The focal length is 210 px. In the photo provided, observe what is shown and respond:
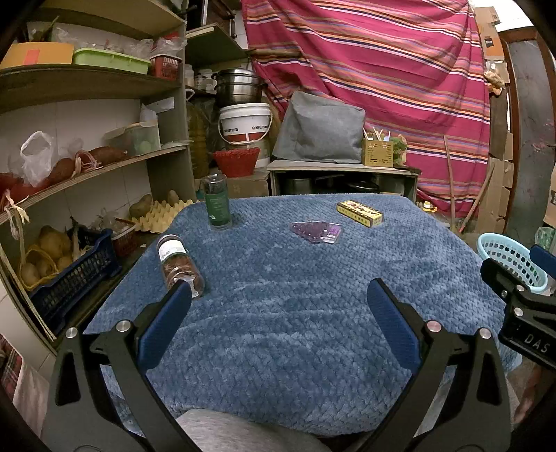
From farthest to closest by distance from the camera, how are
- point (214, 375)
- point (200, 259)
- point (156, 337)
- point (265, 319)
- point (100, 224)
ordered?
point (100, 224) → point (200, 259) → point (265, 319) → point (214, 375) → point (156, 337)

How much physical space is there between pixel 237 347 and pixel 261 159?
109.0cm

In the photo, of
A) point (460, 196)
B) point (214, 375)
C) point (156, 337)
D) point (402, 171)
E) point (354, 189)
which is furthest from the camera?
point (460, 196)

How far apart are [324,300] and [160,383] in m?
0.237

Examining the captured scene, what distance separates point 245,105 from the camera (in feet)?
3.331

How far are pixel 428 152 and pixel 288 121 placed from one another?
3.387 ft

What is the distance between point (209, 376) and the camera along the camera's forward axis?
176mm

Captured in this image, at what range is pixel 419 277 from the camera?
28.7 centimetres

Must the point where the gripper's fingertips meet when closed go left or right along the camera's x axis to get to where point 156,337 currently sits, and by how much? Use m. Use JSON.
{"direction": "left", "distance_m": 0.048}

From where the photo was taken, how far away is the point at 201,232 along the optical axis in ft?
1.633

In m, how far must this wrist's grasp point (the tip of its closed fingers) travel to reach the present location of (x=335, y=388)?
0.144

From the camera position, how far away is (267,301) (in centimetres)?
28.6

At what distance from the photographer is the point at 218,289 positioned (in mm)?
310

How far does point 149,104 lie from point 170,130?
19.0cm

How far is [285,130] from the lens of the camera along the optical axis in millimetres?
1106

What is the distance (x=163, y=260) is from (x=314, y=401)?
0.973 ft

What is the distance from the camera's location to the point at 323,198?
2.067ft

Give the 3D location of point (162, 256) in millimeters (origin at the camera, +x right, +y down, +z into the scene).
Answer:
(-194, 59, 322)

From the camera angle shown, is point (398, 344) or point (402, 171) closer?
point (398, 344)

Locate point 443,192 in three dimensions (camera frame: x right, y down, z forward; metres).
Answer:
(1.258, -0.225, 1.266)

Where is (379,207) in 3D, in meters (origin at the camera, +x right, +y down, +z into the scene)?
(0.289, -0.041, 0.567)

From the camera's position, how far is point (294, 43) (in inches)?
39.25

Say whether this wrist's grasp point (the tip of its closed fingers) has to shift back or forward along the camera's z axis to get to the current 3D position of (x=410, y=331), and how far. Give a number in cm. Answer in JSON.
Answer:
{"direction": "back", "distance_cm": 6.9}

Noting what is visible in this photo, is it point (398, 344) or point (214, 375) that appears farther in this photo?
point (214, 375)

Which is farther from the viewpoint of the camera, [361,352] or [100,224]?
[100,224]

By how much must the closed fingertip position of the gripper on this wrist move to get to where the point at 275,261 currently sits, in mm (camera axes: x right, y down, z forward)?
(-5, 36, 248)

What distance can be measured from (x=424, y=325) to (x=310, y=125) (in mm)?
1067
